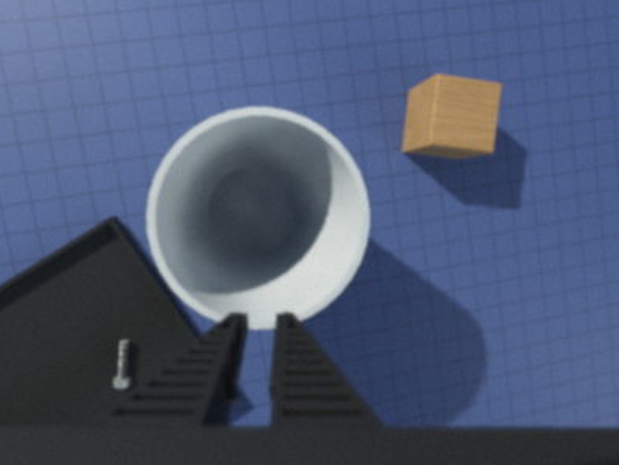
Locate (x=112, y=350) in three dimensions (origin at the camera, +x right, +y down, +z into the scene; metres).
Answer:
(-0.125, 0.074, 0.257)

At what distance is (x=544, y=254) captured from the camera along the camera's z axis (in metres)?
0.307

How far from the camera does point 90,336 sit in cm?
25.4

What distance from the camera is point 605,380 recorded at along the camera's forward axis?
1.071 feet

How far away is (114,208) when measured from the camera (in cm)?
25.2

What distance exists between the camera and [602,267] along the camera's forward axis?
1.039 feet

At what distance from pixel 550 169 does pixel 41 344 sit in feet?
1.188

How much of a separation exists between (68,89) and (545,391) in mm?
391

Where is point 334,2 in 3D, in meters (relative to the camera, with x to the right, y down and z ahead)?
(0.016, -0.149, 0.264)

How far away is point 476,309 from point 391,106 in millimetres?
157

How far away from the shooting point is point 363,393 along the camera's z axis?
0.292 m

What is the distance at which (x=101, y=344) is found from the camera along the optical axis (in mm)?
255

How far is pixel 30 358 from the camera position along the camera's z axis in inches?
9.79

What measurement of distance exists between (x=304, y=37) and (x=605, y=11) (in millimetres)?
220
